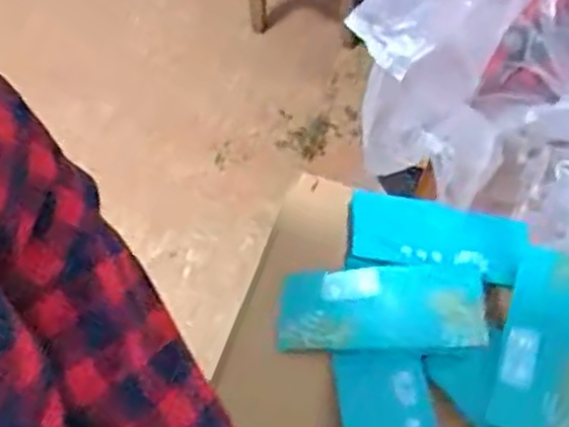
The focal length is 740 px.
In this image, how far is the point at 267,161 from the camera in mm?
1364

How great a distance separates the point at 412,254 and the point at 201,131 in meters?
0.969

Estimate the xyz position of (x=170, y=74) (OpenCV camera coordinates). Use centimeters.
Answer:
(-23.3, -28.5, 150.3)

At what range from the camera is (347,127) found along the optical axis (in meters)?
1.396

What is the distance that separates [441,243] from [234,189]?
2.818 feet

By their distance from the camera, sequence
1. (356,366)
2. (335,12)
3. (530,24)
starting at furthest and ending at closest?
(335,12), (530,24), (356,366)

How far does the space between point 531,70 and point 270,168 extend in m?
0.645

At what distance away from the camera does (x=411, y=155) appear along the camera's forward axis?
24.36 inches

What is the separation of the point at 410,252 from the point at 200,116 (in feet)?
3.266

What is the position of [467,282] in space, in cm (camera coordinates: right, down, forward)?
(11.9, 4.5, 48.8)

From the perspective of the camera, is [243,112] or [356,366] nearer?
[356,366]

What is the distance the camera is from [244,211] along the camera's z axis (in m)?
1.322

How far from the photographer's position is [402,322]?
48.8 cm

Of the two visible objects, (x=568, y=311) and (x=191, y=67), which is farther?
(x=191, y=67)

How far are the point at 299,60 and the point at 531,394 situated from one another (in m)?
1.208

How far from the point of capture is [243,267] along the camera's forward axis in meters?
1.288

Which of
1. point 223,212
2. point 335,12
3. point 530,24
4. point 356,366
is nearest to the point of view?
point 356,366

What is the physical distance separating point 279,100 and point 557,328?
3.280 feet

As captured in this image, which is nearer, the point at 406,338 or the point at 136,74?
the point at 406,338

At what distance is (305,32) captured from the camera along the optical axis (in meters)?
1.560

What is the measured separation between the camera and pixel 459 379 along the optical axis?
46.8cm

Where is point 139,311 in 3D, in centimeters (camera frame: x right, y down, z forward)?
(-7.5, 5.1, 39.1)

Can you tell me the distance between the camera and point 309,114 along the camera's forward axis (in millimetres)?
1388
